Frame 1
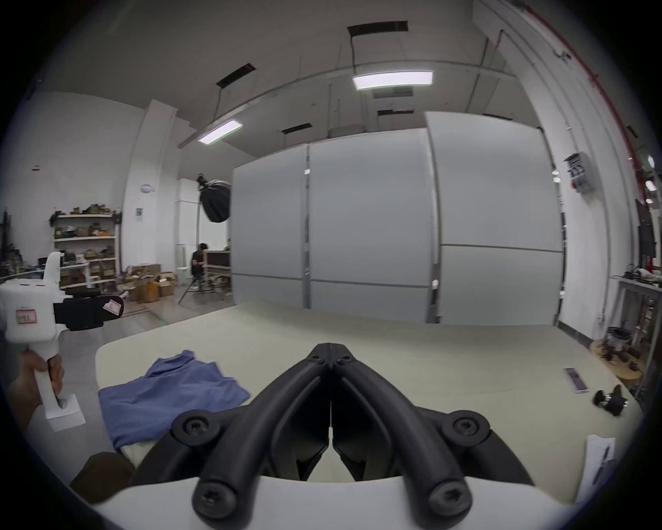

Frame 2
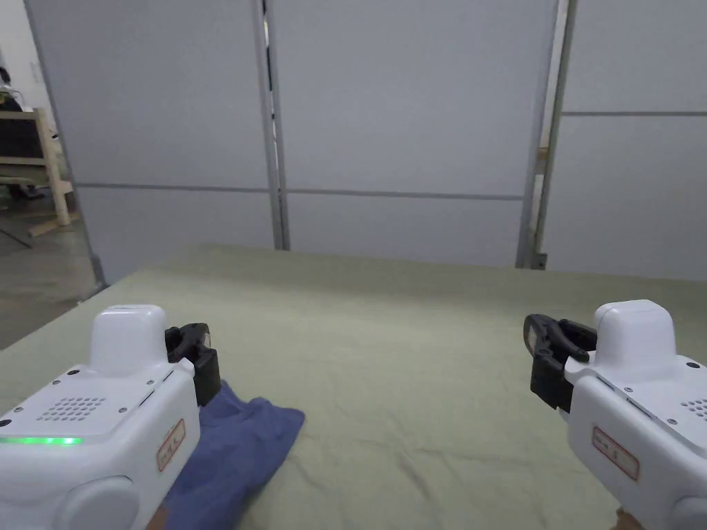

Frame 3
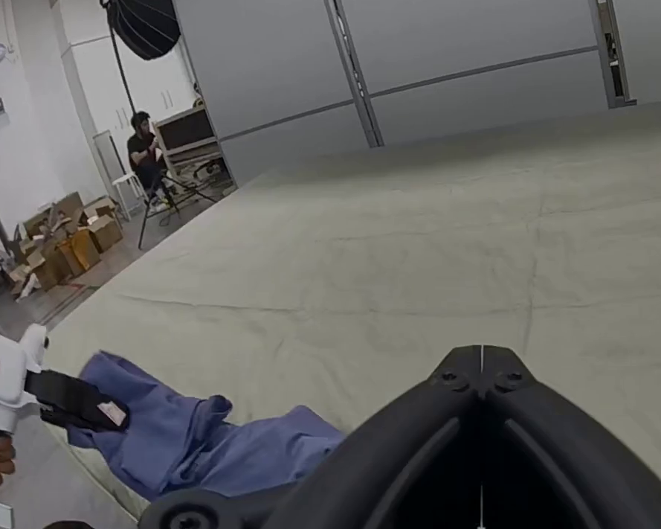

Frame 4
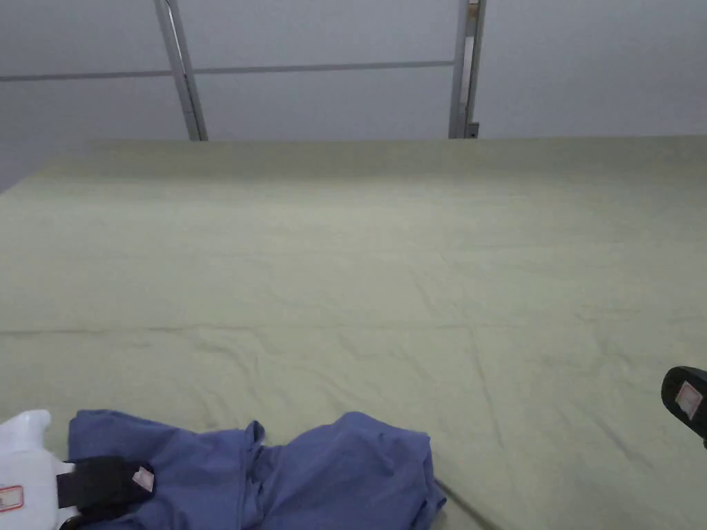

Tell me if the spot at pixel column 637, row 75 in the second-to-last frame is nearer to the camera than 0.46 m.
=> No.
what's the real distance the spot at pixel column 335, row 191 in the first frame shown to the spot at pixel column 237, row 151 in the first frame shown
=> 8.35 m.
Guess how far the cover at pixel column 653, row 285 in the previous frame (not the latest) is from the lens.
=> 0.36 m.
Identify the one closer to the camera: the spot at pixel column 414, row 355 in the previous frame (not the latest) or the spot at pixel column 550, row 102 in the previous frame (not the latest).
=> The spot at pixel column 414, row 355 in the previous frame (not the latest).
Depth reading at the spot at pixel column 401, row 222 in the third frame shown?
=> 0.77 m.
